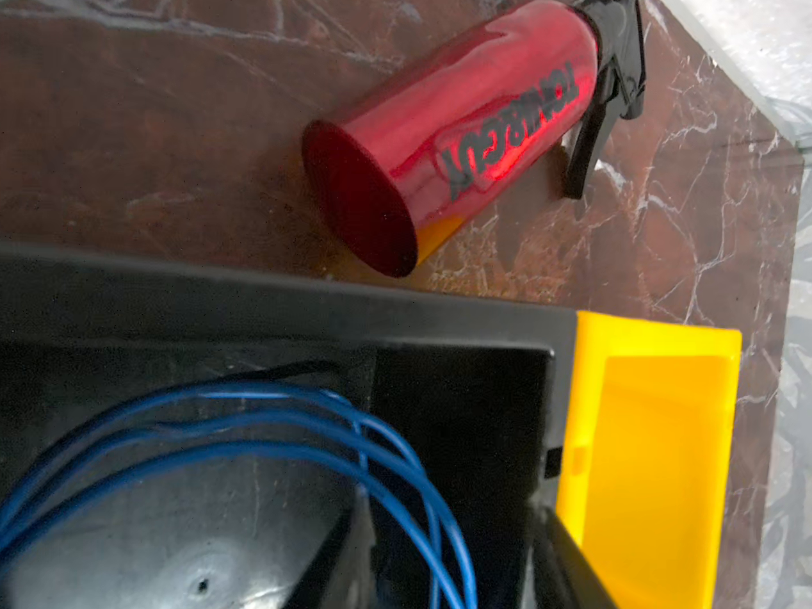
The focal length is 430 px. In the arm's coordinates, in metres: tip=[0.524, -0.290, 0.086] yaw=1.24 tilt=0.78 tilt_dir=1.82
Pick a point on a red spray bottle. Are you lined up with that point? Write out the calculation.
Red spray bottle: pixel (407, 161)
Where the gripper would land, going straight down: (439, 531)
Offset right in the picture ~ 0.006 m (measured in the arm's xy plane; from this camera angle, the point appears left of the landing spot)
Offset up in the picture ~ 0.079 m
Picture right, in the arm's axes = (cos(yaw), sin(yaw)) = (cos(1.24), sin(1.24)) = (0.325, 0.946)
Picture up, in the arm's axes = (-sin(yaw), cos(yaw)) = (-0.946, 0.325)
Move = offset right * picture right + offset up * picture up = 0.006 * (0.325, 0.946) + 0.079 * (-0.946, 0.325) = (-0.073, 0.031) m
Target = tip + move = (0.524, -0.290) + (-0.073, 0.031) = (0.451, -0.259) m
Length of the move = sqrt((-0.073)**2 + 0.031**2) = 0.079 m
Lined up (within 0.02 m)? 0.079 >= 0.02, so no
